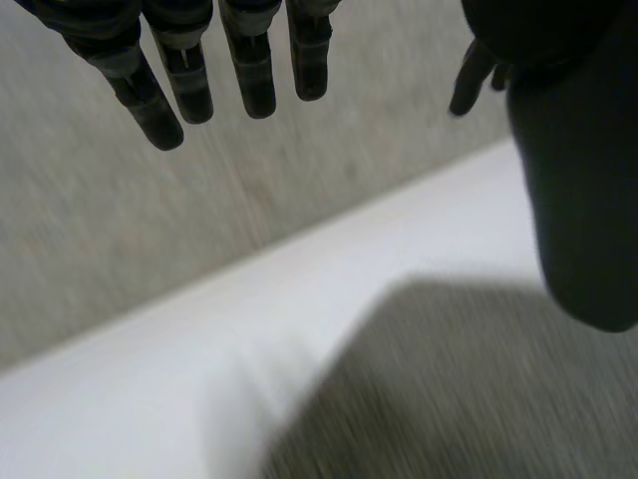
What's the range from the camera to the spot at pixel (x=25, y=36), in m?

around 0.512 m

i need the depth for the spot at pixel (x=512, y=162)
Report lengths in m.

around 0.695 m

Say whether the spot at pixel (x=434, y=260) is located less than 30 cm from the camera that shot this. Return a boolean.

false

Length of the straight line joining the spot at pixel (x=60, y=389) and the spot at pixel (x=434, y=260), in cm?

around 44.9 cm

